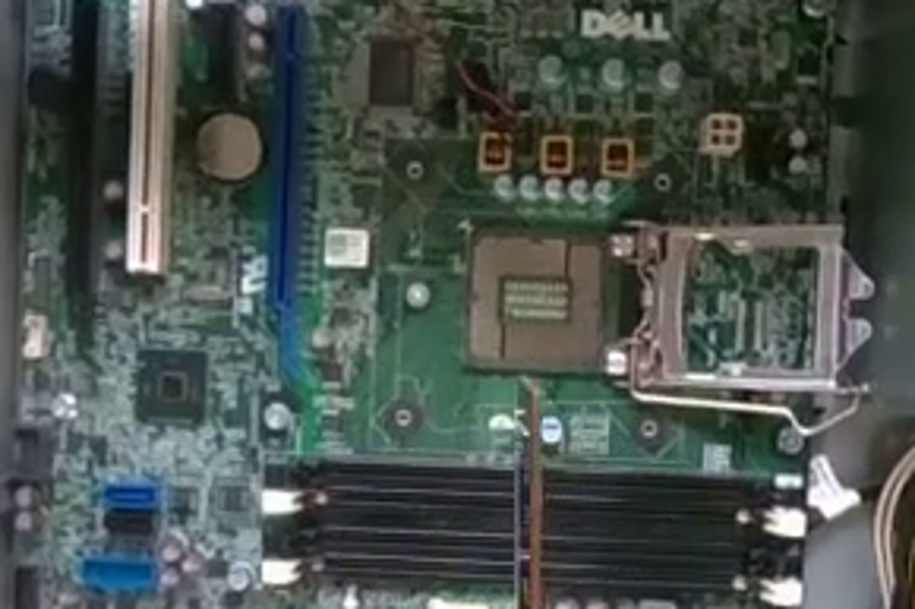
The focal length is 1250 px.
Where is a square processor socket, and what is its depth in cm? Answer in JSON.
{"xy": [534, 285], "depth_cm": 37.7}
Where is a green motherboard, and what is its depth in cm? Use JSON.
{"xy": [427, 127], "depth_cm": 37.6}
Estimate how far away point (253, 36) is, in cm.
37.1
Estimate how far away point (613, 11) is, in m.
0.373
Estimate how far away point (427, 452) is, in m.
0.382
